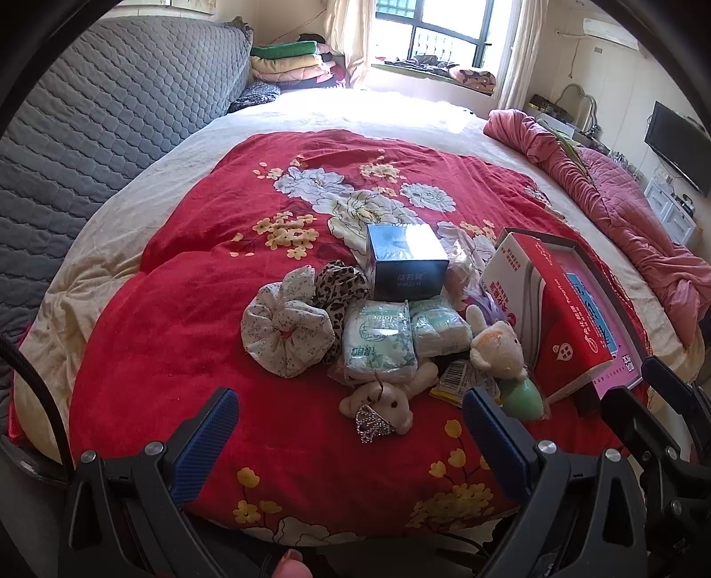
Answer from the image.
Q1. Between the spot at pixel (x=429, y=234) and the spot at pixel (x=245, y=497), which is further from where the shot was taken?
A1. the spot at pixel (x=429, y=234)

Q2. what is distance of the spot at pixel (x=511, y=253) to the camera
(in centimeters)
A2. 26.0 cm

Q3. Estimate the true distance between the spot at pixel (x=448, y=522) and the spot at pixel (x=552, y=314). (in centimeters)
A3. 22.5 cm

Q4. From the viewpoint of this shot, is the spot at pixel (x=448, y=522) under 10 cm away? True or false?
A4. false

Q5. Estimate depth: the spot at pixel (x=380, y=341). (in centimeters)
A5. 20.9 cm

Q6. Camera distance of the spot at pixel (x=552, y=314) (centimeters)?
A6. 20.7 cm

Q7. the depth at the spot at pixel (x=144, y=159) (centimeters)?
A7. 48.9 cm

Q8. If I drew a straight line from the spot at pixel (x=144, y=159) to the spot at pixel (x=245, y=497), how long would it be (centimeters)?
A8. 80.4 cm

